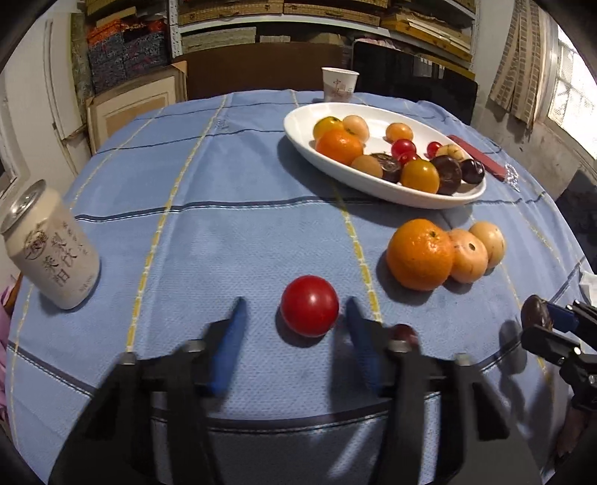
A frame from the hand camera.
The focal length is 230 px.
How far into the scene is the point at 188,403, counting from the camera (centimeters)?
Roughly 5 cm
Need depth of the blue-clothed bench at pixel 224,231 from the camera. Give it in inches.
Roughly 7 in
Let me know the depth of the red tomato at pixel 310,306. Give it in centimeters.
Roughly 11 cm
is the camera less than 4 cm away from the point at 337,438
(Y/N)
N
